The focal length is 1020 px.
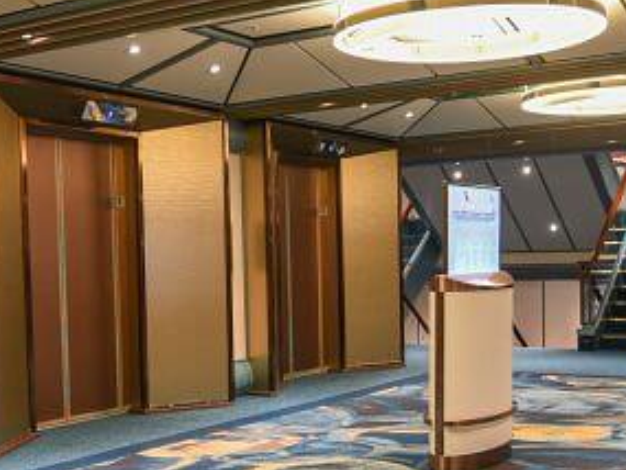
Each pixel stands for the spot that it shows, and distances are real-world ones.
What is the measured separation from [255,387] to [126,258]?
209cm

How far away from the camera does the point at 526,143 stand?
13.1 m

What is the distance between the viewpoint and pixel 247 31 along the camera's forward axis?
26.4 feet

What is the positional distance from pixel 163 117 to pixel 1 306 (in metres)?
2.64

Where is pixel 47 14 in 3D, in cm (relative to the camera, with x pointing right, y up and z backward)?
(-164, 135, -634)

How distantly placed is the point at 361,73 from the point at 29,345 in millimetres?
3735

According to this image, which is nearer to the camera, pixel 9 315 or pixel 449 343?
pixel 449 343

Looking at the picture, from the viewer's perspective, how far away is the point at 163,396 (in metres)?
9.48

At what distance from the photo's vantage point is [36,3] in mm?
6247

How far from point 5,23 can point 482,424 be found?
394 cm

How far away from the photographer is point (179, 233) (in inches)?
382

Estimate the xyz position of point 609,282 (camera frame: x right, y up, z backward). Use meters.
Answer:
(4.29, -0.71, -15.10)

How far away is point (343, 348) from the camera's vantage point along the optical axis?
1246 centimetres

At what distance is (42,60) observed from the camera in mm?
7784

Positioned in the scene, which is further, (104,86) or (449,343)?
(104,86)

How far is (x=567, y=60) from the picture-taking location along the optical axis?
346 inches

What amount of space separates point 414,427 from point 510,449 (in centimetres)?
126

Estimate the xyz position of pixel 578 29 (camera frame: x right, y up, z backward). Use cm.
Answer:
(174, 134, -694)

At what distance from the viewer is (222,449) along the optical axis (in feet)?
24.3

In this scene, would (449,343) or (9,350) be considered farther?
(9,350)

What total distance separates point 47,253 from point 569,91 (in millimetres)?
5072
